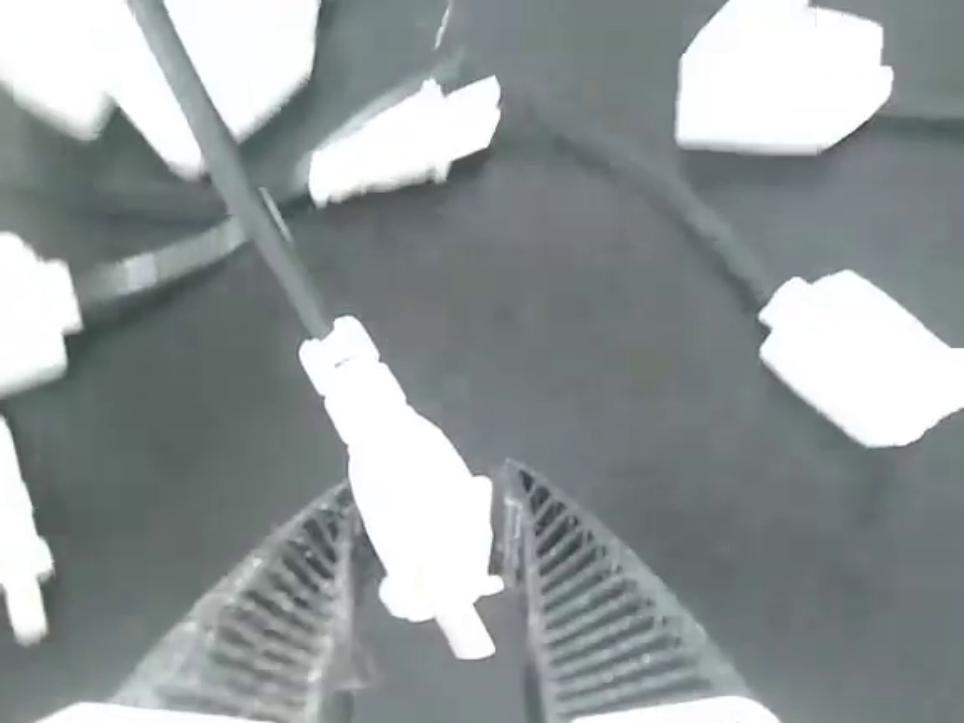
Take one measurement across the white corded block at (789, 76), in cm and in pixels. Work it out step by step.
True size: about 6.6 cm
Edges: (680, 73), (892, 80)
Size in the image = sqrt((892 - 680)^2 + (80 - 73)^2) = 212 px
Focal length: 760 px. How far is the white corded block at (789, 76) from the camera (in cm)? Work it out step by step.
Distance = focal length * true size / size in the image = 760 * 6.6 / 212 = 23.7 cm
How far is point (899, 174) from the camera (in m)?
0.24
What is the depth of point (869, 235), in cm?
24.2
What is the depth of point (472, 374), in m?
0.22
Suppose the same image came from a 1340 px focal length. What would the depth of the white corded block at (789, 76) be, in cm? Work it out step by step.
Distance = focal length * true size / size in the image = 1340 * 6.6 / 212 = 41.7 cm
